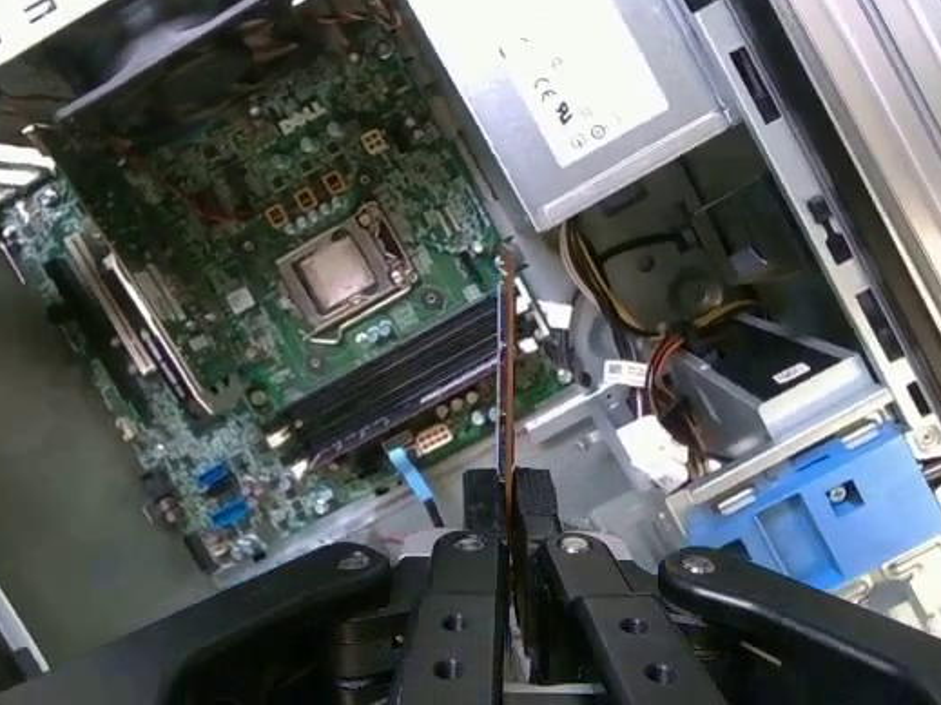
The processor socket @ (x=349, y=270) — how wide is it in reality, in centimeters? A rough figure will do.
roughly 7 cm
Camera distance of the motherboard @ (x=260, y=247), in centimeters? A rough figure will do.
roughly 40 cm
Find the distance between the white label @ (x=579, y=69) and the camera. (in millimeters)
roughly 247 mm
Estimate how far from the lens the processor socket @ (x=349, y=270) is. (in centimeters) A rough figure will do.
roughly 39 cm
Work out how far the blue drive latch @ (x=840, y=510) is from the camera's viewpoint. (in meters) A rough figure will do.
roughly 0.25 m
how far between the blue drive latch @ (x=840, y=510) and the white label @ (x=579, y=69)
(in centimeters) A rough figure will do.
roughly 18 cm
